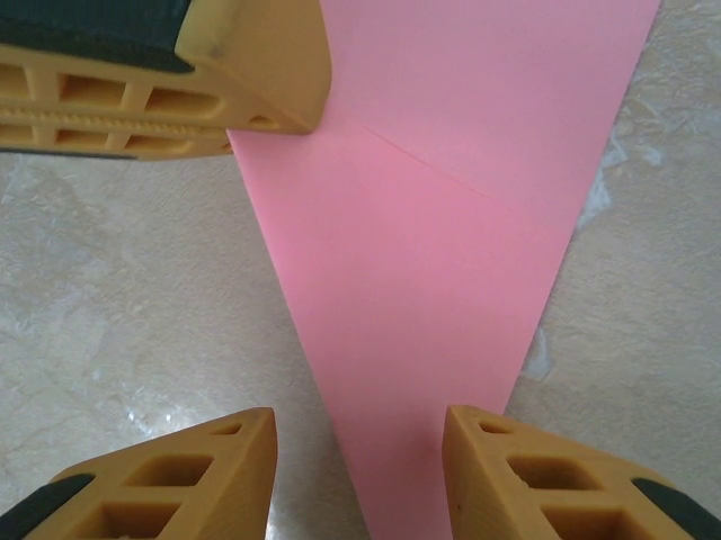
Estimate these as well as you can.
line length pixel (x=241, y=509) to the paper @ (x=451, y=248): 7 cm
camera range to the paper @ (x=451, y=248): 11 cm
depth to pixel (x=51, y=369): 13 cm
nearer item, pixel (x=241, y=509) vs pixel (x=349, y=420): pixel (x=241, y=509)
